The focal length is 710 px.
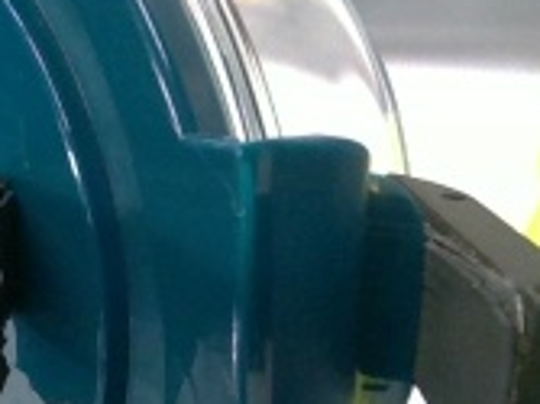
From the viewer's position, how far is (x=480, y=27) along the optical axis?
28.8 cm

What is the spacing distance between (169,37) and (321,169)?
20 millimetres

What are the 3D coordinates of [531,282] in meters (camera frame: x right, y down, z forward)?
(0.025, 0.008, 0.074)

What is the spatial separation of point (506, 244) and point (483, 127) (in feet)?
0.651

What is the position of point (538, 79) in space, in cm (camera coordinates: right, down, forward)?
(9.2, -4.4, 26.9)

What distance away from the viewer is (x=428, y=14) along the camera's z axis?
30.3cm

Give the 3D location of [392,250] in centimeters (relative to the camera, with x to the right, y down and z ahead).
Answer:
(1.4, 0.6, 8.8)

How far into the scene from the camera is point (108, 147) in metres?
0.078

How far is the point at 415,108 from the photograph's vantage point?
290 millimetres

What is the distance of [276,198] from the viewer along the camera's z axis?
68 mm

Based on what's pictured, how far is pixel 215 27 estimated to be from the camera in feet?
0.253

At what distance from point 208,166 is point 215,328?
1.7cm

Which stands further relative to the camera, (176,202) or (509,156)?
(509,156)

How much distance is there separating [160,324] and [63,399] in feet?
0.084

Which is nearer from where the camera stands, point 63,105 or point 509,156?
point 63,105

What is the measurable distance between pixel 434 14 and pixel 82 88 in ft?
0.808

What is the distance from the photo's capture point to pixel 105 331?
0.082m

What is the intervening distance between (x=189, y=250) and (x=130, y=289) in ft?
0.042

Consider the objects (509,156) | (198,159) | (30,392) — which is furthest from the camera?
(509,156)

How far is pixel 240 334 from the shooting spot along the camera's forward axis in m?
0.071

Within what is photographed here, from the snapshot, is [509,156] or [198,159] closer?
[198,159]

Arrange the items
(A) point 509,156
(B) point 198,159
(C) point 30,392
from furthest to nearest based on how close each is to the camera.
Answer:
(A) point 509,156
(C) point 30,392
(B) point 198,159

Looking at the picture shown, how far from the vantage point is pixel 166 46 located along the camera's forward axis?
71 mm
